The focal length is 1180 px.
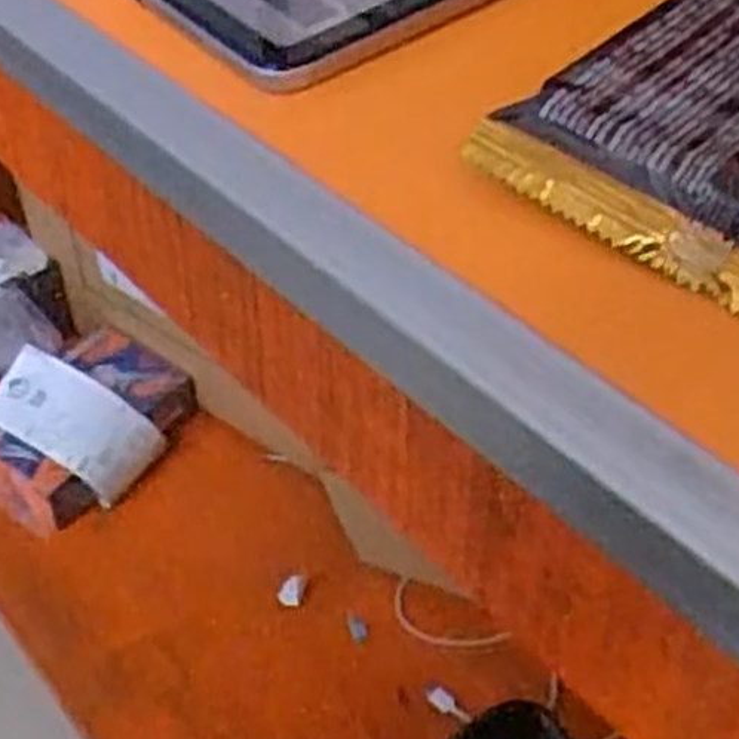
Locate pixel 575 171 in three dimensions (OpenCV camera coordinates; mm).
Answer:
(42, -40, 239)

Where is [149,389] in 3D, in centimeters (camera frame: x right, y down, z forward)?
(-20.4, 1.8, 108.5)

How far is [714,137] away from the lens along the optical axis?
0.769ft

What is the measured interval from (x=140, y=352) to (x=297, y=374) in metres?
0.879

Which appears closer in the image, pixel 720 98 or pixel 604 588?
pixel 604 588

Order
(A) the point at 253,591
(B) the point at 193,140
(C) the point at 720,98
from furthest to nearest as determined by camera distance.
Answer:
1. (A) the point at 253,591
2. (B) the point at 193,140
3. (C) the point at 720,98

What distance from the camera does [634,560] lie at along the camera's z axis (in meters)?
0.202

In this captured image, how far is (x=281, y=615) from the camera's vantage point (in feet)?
3.271

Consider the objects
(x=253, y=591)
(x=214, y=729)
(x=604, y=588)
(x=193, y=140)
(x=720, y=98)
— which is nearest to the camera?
(x=604, y=588)

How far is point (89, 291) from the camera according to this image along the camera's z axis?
111.4cm

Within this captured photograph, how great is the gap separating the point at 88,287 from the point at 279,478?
25.9cm

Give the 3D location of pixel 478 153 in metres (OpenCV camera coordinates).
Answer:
(0.024, -0.047, 0.255)

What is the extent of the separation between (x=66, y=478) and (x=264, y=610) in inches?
8.19

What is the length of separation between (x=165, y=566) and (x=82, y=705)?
0.454 feet

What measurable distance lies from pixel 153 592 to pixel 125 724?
0.411 feet

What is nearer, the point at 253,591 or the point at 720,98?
the point at 720,98

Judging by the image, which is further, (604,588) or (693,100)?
(693,100)

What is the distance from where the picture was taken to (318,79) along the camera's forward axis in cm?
28.3

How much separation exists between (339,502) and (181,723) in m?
0.229

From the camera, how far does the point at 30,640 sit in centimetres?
98.6

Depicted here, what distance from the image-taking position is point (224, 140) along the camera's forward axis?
263 millimetres

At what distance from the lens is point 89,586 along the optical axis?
40.87 inches

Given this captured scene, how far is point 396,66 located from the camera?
0.289 metres
